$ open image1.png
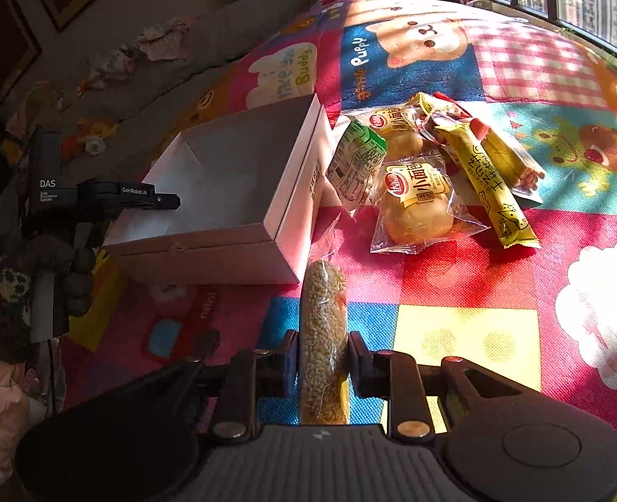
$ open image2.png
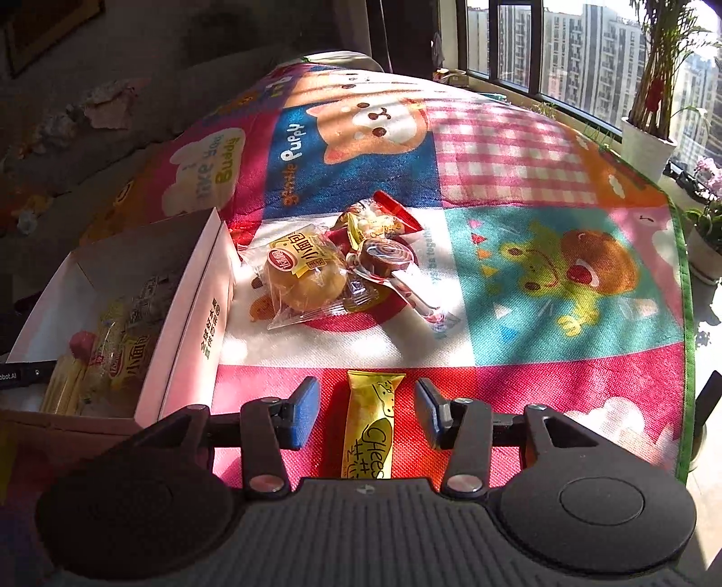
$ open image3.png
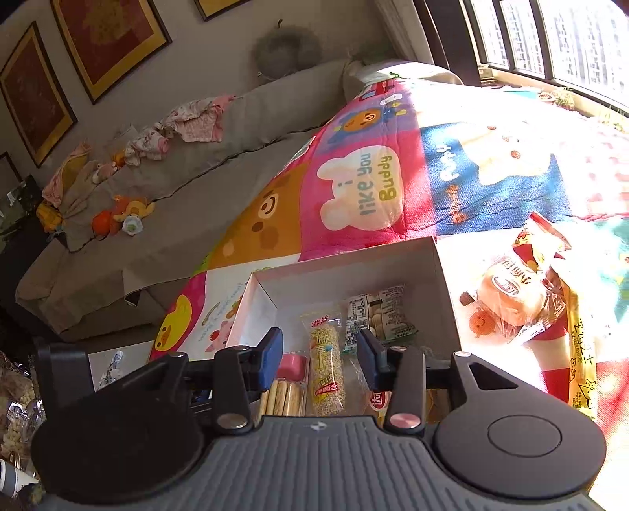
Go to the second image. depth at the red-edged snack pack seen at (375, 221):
28.5 cm.
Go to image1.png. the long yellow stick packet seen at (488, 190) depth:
21.0 cm.
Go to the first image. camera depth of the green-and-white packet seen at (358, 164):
24.7 cm.
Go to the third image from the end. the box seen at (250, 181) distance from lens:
34.9 cm.
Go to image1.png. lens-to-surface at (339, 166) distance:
26.5 cm.
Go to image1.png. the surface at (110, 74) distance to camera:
118.3 cm.
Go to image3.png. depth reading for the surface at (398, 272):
28.4 cm.
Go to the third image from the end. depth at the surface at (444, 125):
26.4 cm.
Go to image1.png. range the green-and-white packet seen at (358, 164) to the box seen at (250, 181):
14.8 cm.
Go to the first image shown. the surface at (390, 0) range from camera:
45.5 cm.
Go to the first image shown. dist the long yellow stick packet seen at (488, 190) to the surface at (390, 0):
51.2 cm.
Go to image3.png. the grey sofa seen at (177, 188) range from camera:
140.2 cm.
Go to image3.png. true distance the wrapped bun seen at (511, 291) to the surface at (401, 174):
23.4 cm.
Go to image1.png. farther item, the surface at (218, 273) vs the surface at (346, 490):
The surface at (218, 273).
